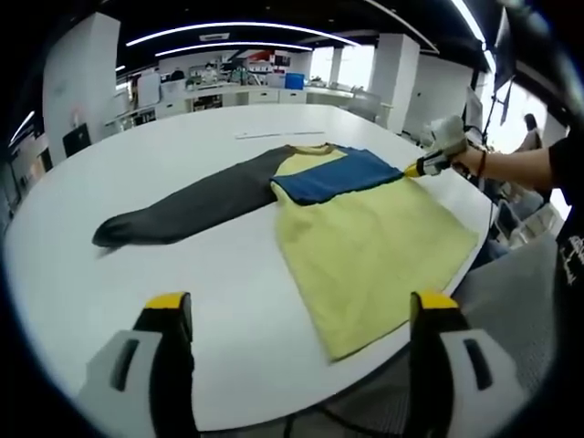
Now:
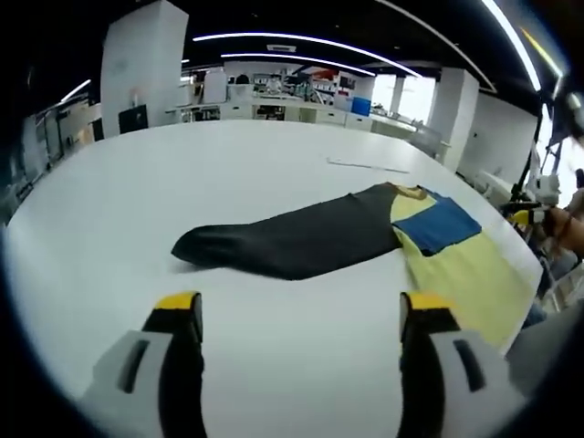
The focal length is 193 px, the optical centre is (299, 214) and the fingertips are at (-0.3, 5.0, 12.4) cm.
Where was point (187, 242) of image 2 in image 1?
[101, 232]
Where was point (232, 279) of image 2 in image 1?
[131, 253]
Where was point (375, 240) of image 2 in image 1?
[249, 197]
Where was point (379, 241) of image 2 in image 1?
[253, 197]
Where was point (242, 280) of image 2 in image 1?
[138, 252]
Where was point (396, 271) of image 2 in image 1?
[266, 223]
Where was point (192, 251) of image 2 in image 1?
[106, 238]
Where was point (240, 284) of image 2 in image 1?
[136, 254]
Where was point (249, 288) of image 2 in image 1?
[141, 256]
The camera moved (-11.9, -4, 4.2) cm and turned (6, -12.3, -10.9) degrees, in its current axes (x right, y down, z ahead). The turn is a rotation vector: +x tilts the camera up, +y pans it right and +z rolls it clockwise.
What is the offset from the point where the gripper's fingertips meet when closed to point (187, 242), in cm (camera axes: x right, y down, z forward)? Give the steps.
In image 1: (101, 232)
Lens distortion: too large to triangulate
Depth by eye: about 19.4 cm
Right of the camera: about -12.9 cm
Down from the camera: about 3.3 cm
From the fingertips = (right, down, depth) - fingertips = (-12.9, 3.3, 19.4) - (-0.3, 5.0, 12.4) = (-12.6, -1.7, 7.0) cm
Is that point where the fingertips would close? no
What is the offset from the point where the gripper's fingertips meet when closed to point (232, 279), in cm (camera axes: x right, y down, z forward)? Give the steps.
In image 1: (131, 253)
Lens distortion: too large to triangulate
Depth by eye: about 19.1 cm
Right of the camera: about -7.2 cm
Down from the camera: about 7.1 cm
From the fingertips = (right, down, depth) - fingertips = (-7.2, 7.1, 19.1) - (-0.3, 5.0, 12.4) = (-6.9, 2.1, 6.7) cm
Is that point where the fingertips would close? no
